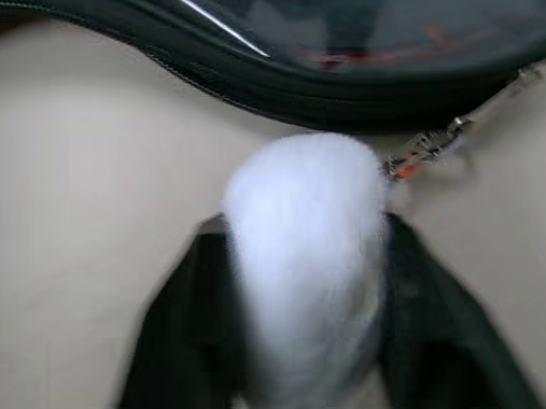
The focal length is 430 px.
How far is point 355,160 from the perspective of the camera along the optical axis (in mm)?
79

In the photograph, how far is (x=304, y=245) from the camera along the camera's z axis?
0.066 meters

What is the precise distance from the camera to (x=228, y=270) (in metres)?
0.069

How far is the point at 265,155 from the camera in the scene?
3.11 inches

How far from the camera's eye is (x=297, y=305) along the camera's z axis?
6.4 cm

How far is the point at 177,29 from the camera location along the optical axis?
92 millimetres

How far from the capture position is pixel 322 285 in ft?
0.212

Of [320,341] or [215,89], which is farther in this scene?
[215,89]

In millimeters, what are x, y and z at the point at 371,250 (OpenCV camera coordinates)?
(16, 7, 70)

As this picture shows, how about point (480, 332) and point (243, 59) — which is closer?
point (480, 332)

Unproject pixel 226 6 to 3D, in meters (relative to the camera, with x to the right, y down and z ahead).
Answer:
(-0.010, -0.045, 0.093)

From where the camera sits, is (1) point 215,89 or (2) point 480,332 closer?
(2) point 480,332

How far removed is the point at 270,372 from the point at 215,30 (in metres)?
0.070

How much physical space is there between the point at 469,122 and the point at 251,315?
0.237 ft

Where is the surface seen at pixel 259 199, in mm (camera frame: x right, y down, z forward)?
(-2, -1, 72)

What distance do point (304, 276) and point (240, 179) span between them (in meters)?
0.024

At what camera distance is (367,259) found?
0.226 feet

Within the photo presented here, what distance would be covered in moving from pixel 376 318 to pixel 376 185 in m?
0.025

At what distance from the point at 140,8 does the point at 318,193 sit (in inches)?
2.37

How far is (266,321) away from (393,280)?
2.0 centimetres

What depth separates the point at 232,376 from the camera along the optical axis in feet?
0.204
